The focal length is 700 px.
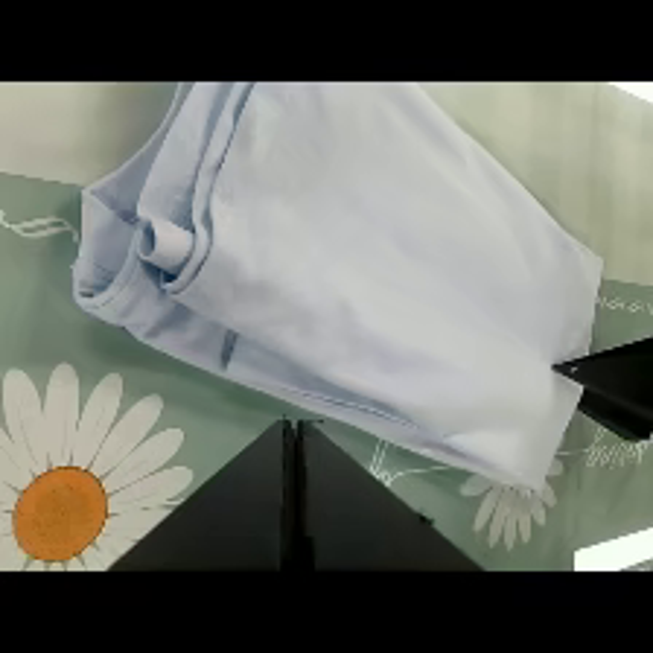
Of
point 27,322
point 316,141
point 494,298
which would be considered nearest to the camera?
point 27,322

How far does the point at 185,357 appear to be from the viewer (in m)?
0.31

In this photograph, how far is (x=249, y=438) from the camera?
1.099ft

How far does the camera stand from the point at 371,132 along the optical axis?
1.254 ft

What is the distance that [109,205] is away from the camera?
0.946 ft

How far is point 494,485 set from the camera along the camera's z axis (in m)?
0.46

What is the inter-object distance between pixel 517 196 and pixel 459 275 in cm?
8.5

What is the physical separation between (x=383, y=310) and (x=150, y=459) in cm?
15.2

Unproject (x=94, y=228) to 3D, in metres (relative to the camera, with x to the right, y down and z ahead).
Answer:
(-0.085, -0.044, 0.284)

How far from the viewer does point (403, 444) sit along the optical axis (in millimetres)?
399

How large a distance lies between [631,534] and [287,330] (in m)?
0.41

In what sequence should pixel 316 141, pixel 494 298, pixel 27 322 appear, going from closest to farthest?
pixel 27 322, pixel 316 141, pixel 494 298

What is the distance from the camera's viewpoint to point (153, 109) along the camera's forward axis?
29.9 cm

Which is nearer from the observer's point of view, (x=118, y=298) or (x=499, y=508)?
(x=118, y=298)

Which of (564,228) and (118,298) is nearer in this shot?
(118,298)

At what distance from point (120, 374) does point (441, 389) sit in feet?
0.63

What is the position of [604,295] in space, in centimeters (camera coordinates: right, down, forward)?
(23.7, -3.3, 55.3)

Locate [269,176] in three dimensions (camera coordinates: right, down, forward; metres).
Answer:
(-0.017, -0.078, 0.339)

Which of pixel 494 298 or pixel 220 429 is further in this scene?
pixel 494 298

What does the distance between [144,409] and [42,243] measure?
0.264 feet

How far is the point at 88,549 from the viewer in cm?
28.6

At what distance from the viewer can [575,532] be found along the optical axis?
0.53 meters

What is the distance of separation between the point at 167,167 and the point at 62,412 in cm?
11.3
